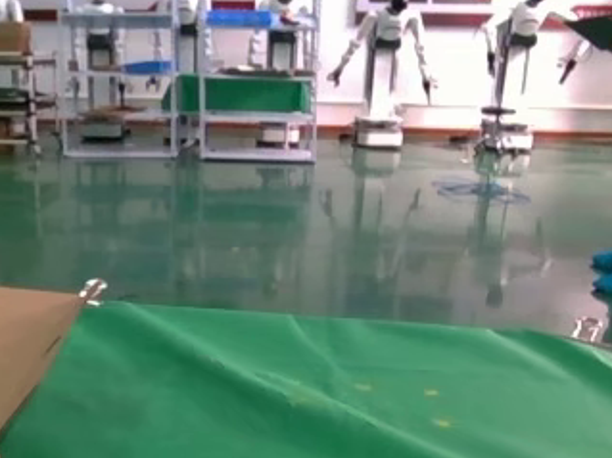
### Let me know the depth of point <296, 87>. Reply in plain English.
Roughly 4.81 m.

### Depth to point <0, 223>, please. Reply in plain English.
Depth: 3.70 m.

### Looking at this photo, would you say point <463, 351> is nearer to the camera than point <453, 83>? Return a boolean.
True

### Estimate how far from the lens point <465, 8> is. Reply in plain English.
Depth: 5.70 m.

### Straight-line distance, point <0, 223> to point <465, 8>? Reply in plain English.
I'd say 3.64 m.

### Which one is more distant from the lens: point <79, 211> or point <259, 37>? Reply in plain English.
That would be point <259, 37>.

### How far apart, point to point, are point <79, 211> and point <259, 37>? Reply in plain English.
About 1.79 m apart.

